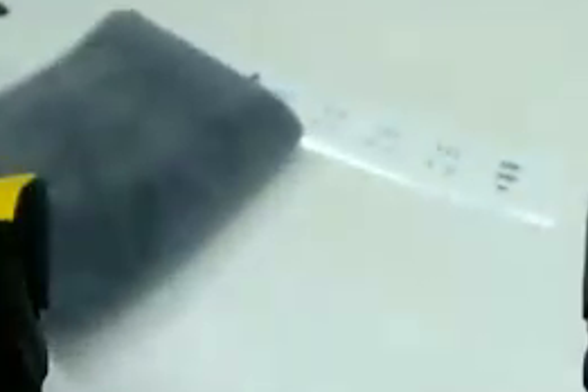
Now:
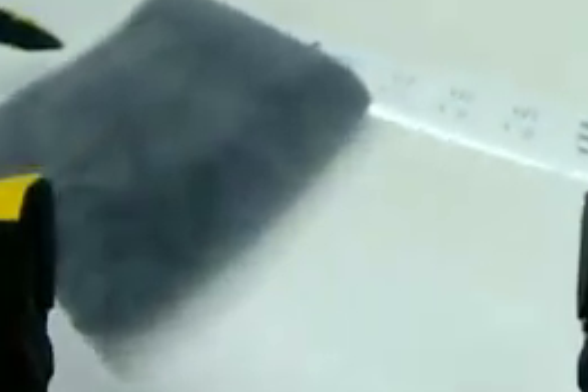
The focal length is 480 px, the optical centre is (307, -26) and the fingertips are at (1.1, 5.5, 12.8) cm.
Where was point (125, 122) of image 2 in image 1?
[75, 142]
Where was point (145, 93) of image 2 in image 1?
[95, 115]
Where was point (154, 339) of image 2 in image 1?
[99, 345]
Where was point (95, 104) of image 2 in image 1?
[51, 121]
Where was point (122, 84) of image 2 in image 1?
[74, 105]
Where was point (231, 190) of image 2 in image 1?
[170, 211]
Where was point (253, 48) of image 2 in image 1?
[196, 77]
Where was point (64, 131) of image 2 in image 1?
[20, 146]
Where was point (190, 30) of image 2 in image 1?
[138, 57]
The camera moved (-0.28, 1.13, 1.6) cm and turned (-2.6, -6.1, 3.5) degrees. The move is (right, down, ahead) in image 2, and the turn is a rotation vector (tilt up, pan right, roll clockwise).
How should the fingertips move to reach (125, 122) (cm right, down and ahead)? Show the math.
Match in image 1: (75, 142)
Lens distortion: too large to triangulate
Depth ≈ 22.2 cm
Right of the camera ≈ -9.2 cm
Down from the camera ≈ 7.5 cm
Offset = (right, down, depth) - fingertips = (-9.2, 7.5, 22.2) - (1.1, 5.5, 12.8) = (-10.3, 2.0, 9.4) cm
Between the fingers? no
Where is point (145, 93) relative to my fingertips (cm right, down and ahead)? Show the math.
Match in image 1: (95, 115)
Lens distortion: too large to triangulate
Depth ≈ 23.8 cm
Right of the camera ≈ -8.6 cm
Down from the camera ≈ 6.3 cm
Offset = (right, down, depth) - fingertips = (-8.6, 6.3, 23.8) - (1.1, 5.5, 12.8) = (-9.7, 0.8, 11.0) cm
Between the fingers? no
